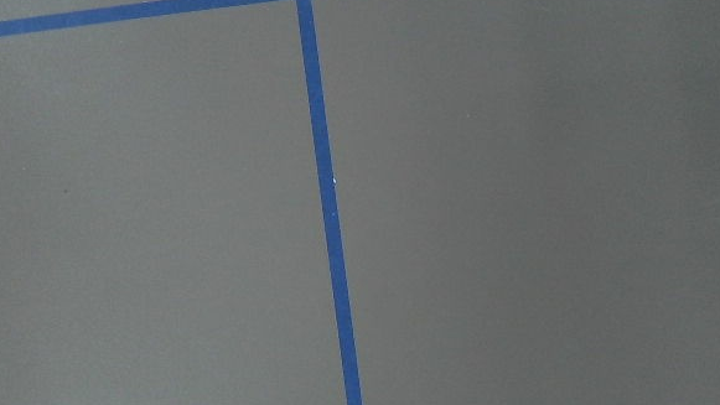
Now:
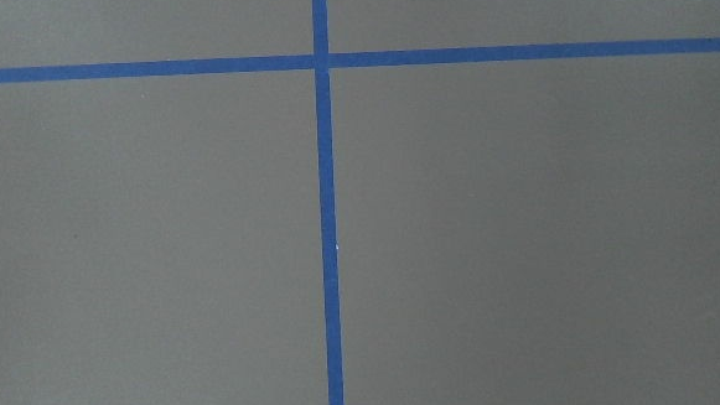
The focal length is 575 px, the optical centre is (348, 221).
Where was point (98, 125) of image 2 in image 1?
[78, 75]
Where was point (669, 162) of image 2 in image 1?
[667, 66]
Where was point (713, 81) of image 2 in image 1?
out of view
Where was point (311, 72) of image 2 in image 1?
[293, 2]
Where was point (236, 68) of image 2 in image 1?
[214, 5]
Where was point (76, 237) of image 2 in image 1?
[66, 192]
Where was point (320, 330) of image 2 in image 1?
[324, 266]
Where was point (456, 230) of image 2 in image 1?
[454, 154]
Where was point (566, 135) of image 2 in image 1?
[560, 47]
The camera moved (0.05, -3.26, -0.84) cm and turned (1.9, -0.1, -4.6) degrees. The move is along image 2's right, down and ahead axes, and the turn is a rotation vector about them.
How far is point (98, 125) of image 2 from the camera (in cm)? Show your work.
In image 1: (78, 75)
Lens distortion: small
Corrected for the turn = (78, 75) rotated by (-1.9, 0.1, 4.6) degrees = (93, 74)
Disparity in y = 74 - 125 = -51 px
Pixels from centre = 74 - 221 = -147 px
Depth = (focal length * move down - pixels from centre * move ahead) / disparity = (575 * (-3.26) - (-147) * (-0.84)) / (-51) = (-1874.5 - 123.48) / (-51) = -1997.98 / (-51) = 39.2 cm
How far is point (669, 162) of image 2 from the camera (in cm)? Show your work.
In image 1: (667, 66)
Lens distortion: small
Corrected for the turn = (667, 66) rotated by (-1.9, 0.1, 4.6) degrees = (676, 112)
Disparity in y = 112 - 162 = -50 px
Pixels from centre = 112 - 221 = -109 px
Depth = (focal length * move down - pixels from centre * move ahead) / disparity = (575 * (-3.26) - (-109) * (-0.84)) / (-50) = (-1874.5 - 91.56) / (-50) = -1966.06 / (-50) = 39.3 cm
